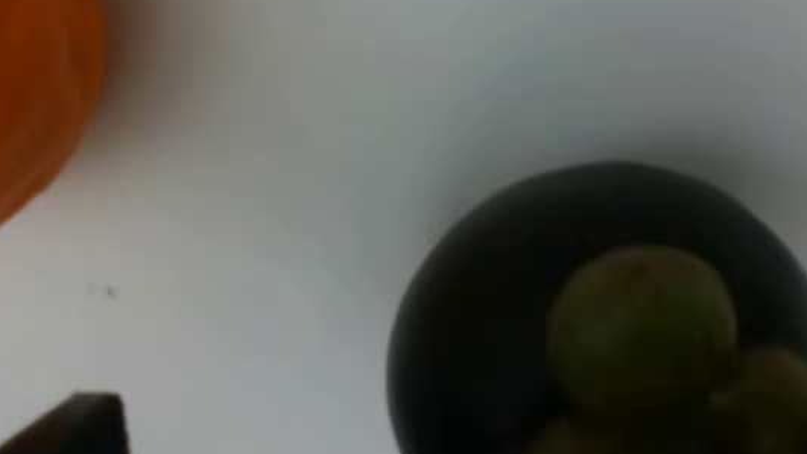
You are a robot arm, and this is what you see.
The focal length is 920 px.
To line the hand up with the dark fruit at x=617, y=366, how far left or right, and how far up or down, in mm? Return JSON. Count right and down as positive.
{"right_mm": 18, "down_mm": -11}
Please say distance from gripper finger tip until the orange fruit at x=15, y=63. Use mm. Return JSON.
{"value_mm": 74}
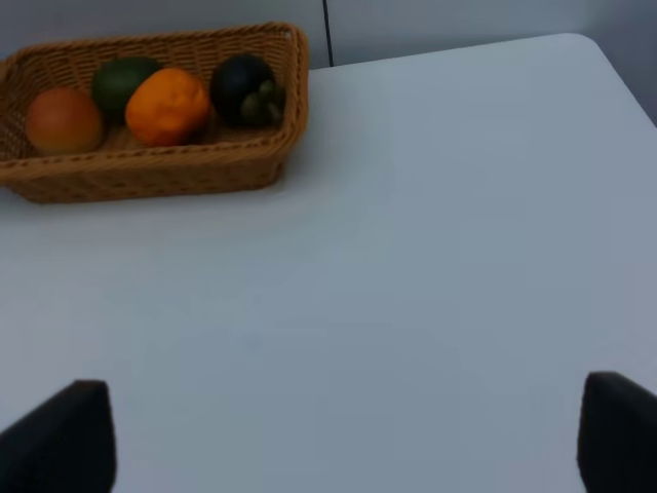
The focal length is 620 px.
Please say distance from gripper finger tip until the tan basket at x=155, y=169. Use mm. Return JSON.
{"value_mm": 410}
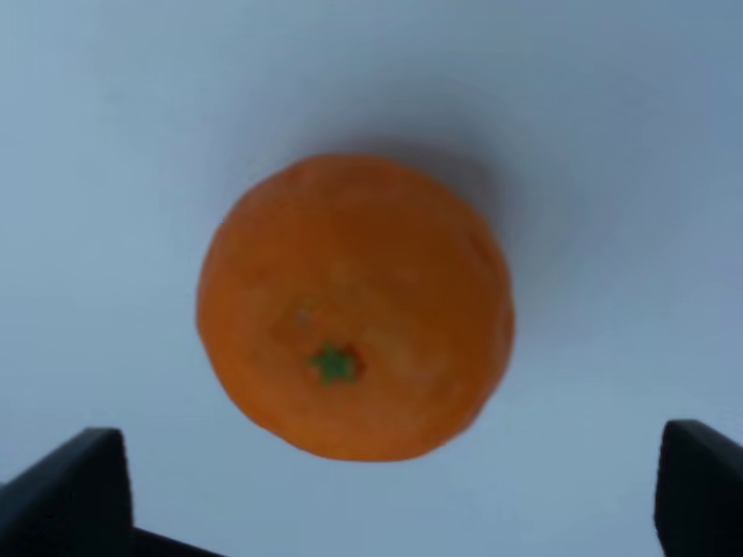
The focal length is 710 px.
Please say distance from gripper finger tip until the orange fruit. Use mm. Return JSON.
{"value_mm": 36}
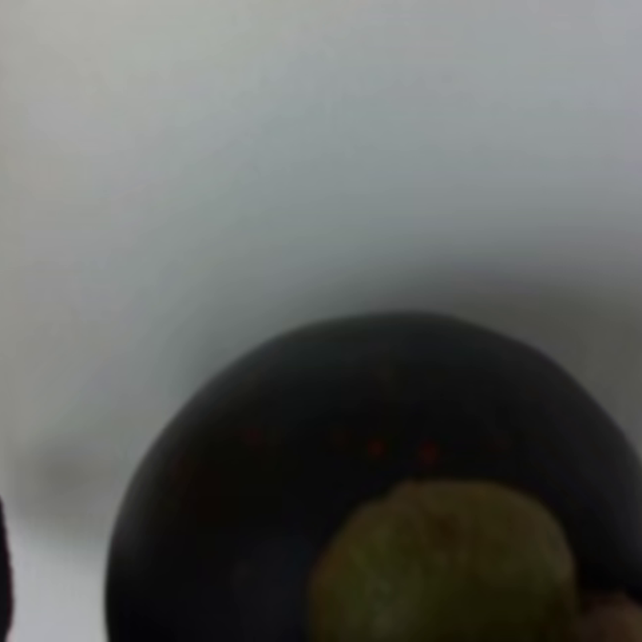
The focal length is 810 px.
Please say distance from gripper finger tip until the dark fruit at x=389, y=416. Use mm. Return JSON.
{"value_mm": 36}
